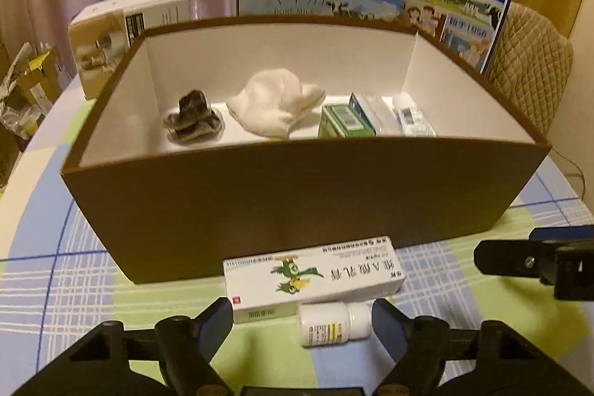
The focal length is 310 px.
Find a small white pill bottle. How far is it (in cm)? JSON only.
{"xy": [331, 323], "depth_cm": 19.0}
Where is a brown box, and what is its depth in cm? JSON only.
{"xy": [171, 210], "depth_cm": 16.3}
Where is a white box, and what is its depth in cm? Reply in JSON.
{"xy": [101, 33], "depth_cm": 30.0}
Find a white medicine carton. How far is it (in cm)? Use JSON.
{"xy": [264, 286], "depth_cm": 20.3}
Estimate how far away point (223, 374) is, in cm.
18.7
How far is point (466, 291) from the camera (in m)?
0.240
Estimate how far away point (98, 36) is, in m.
0.301
